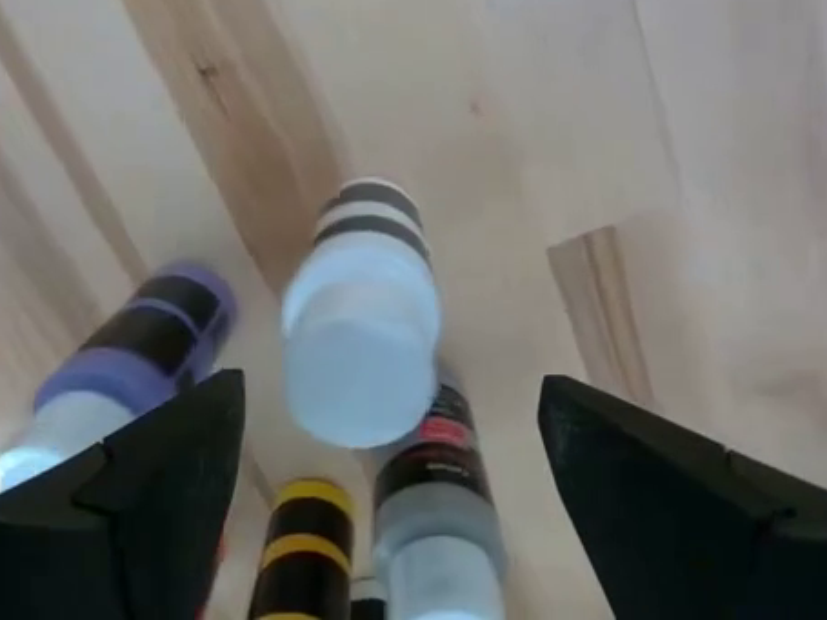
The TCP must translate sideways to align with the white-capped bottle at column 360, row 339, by 7 mm to the left.
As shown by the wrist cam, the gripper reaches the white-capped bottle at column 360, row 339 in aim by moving up.
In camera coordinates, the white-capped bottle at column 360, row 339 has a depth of 100 mm.
